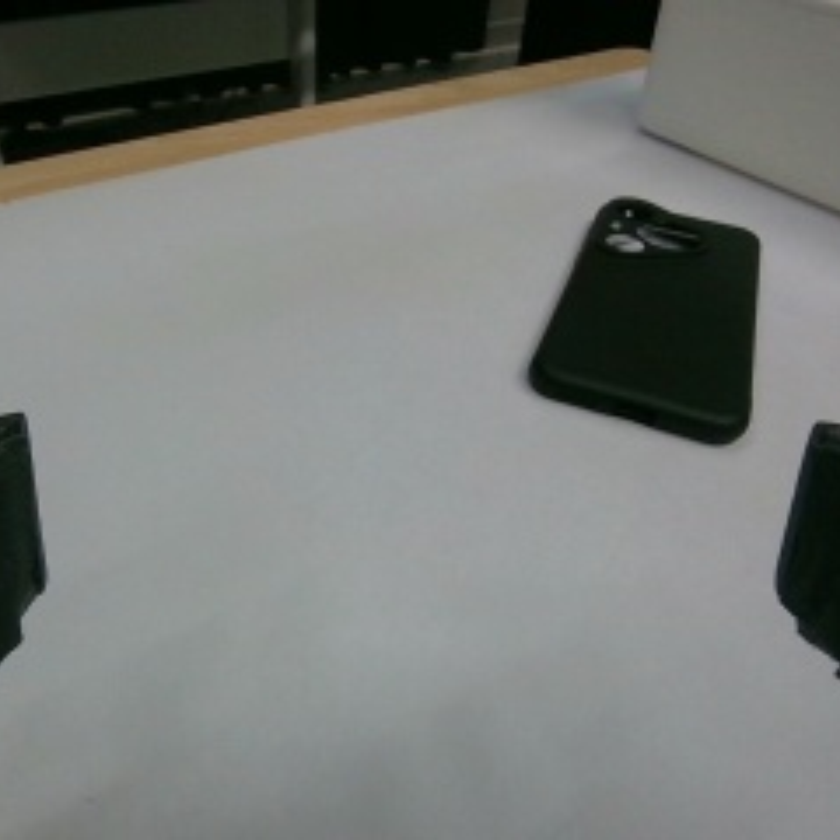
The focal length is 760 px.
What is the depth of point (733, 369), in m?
0.28
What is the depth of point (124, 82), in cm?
164.8
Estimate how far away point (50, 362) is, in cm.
28.7
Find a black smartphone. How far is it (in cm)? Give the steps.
Location: (645, 351)
Endpoints: (566, 290), (754, 345)
Size in the image = √((754 − 566)² + (345 − 290)²) = 196 px
Real size ≈ 7.5 cm
Depth = focal length × real size ÷ size in the image = 760 × 7.5 ÷ 196 = 29.1 cm
